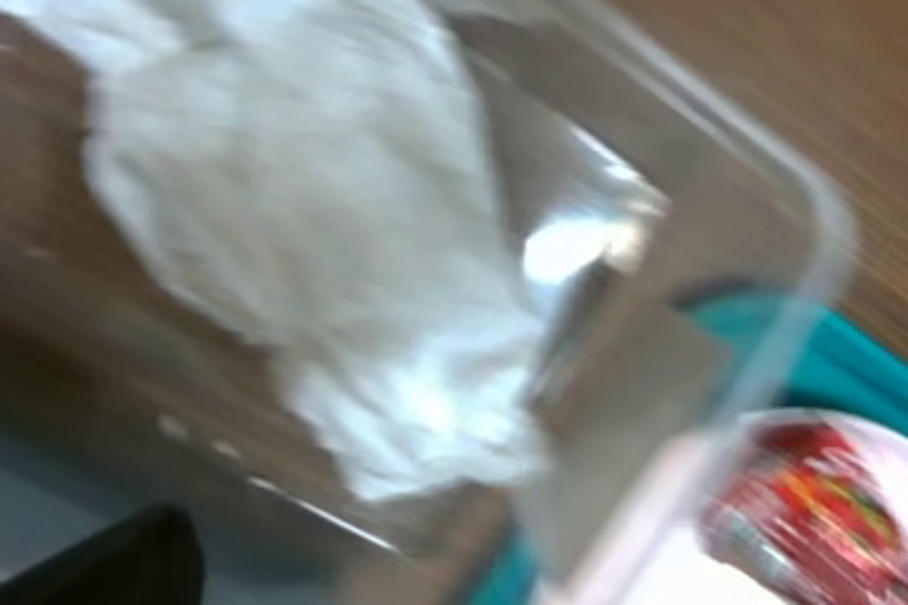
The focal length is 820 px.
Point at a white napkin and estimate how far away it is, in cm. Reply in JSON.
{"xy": [289, 169], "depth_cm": 23.0}
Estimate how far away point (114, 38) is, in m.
0.22
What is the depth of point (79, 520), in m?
0.26
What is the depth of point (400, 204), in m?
0.23
